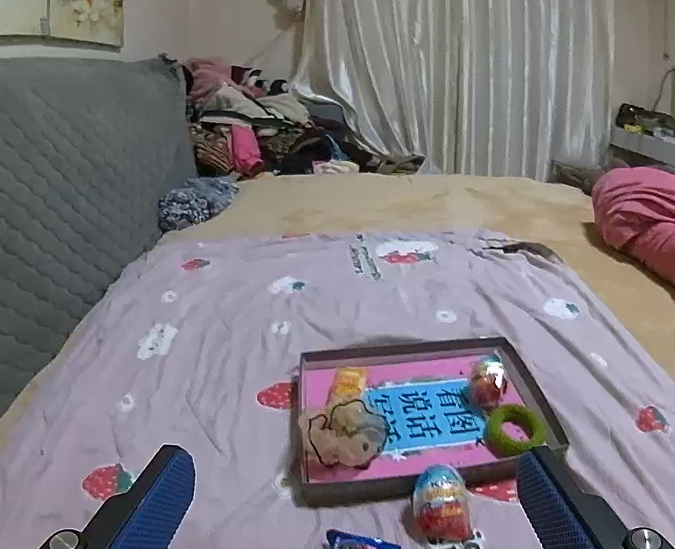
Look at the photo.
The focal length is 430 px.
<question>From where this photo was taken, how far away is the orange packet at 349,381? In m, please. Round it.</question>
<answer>0.54 metres.</answer>
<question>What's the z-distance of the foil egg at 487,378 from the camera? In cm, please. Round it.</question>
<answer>50 centimetres.</answer>
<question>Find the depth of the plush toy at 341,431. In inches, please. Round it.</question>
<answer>18 inches.</answer>
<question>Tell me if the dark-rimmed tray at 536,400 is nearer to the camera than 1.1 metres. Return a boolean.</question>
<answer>True</answer>
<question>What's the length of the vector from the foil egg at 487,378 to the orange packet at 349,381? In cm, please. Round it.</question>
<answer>18 centimetres.</answer>
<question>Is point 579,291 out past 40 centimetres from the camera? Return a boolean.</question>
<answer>True</answer>
